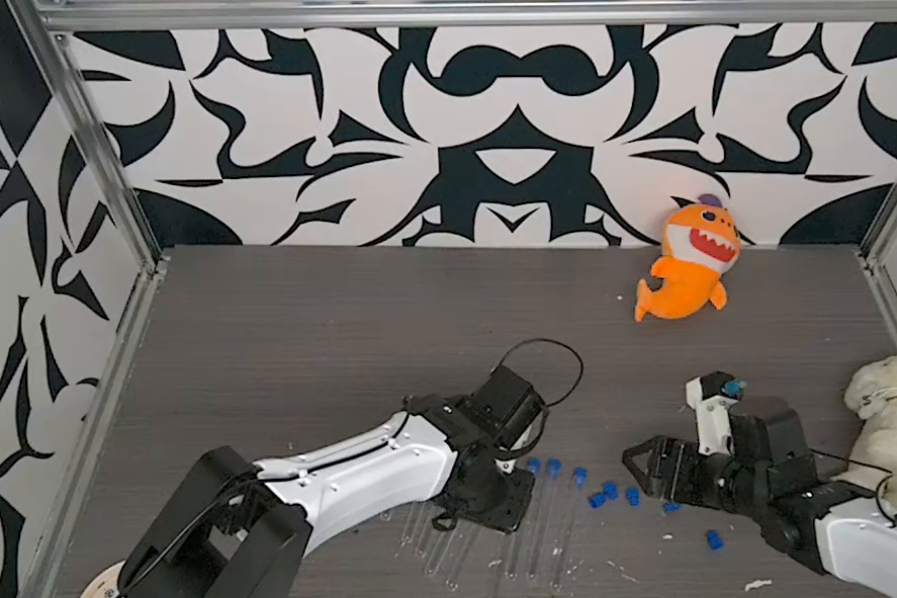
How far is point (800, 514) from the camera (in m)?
0.657
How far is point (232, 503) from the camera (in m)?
0.528
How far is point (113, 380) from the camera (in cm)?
114.3
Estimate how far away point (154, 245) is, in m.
1.277
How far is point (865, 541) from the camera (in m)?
0.599
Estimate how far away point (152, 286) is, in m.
1.244
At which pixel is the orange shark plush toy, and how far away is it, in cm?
(701, 241), 114.2 cm
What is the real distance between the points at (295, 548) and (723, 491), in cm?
47.2
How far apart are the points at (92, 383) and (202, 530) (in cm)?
72.0
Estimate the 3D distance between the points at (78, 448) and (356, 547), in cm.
44.4
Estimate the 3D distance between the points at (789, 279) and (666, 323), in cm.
26.1
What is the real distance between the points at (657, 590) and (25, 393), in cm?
81.3
